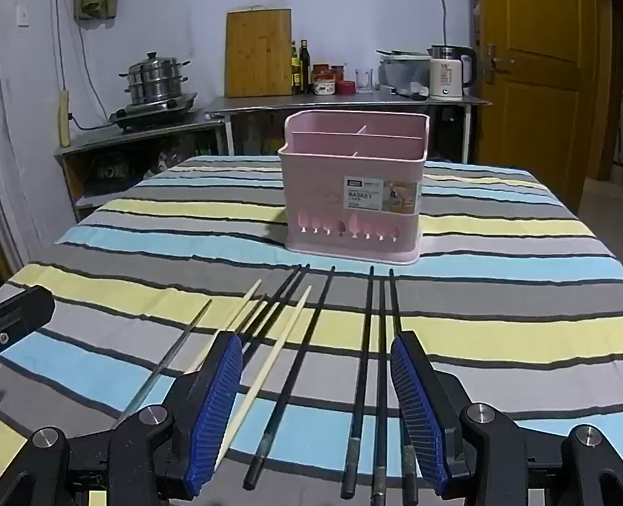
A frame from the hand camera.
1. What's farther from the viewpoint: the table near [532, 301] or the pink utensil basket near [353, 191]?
the pink utensil basket
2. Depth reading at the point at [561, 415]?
7.9 inches
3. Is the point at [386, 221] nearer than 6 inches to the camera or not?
no
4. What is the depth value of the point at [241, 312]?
12.8 inches
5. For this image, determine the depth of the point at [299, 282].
14.1 inches
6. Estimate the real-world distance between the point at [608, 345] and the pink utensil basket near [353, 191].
11.0 inches
